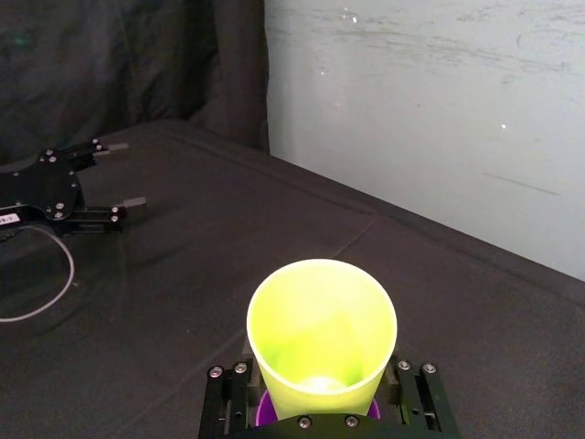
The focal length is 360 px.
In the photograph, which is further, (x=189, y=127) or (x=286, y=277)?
(x=189, y=127)

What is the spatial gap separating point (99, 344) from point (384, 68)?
661 mm

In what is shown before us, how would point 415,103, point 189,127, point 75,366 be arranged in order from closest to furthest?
point 75,366 → point 415,103 → point 189,127

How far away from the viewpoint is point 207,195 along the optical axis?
53.1 cm

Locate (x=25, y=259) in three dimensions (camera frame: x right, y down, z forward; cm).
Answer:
(-32.3, 4.0, 42.5)

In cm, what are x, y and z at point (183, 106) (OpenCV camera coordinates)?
(-25.6, -27.0, 81.4)

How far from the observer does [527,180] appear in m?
0.600

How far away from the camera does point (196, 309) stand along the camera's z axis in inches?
13.93

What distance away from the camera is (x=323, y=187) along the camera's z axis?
0.534 m

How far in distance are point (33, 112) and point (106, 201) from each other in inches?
11.41

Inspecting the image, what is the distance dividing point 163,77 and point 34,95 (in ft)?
0.764

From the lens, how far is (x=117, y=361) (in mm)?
309

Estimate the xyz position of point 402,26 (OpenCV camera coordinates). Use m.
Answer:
(0.191, -0.357, 0.640)

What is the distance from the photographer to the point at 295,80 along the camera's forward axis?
2.899ft

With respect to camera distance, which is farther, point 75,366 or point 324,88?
point 324,88

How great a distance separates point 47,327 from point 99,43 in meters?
0.545

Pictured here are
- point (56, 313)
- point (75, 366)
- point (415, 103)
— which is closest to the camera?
point (75, 366)

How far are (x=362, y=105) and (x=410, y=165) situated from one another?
16.6 centimetres

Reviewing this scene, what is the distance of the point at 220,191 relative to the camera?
53.7 cm

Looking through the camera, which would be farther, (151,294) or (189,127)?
(189,127)

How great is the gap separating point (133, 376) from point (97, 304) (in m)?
0.105

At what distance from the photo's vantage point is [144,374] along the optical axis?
29.8 cm

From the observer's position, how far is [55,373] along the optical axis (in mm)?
302
